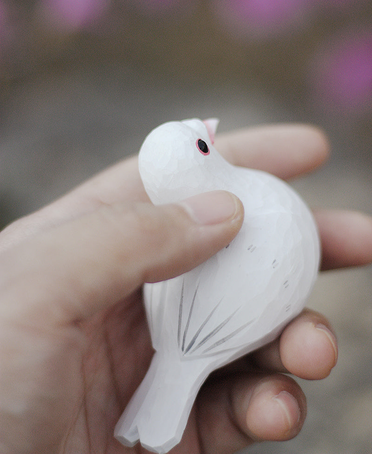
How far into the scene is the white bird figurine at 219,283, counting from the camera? The white bird figurine at 219,283 is at a depth of 20.1 centimetres.
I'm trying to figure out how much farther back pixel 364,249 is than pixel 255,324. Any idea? The depth of pixel 364,249 exceeds that of pixel 255,324 by 7.0 centimetres.
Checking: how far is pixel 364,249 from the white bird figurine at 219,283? The 3D distance between pixel 364,249 and the white bird figurine at 219,283 comes to 9.4 centimetres.
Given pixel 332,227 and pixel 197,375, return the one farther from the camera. Between pixel 332,227 and pixel 197,375, the object deeper in the scene is pixel 332,227.
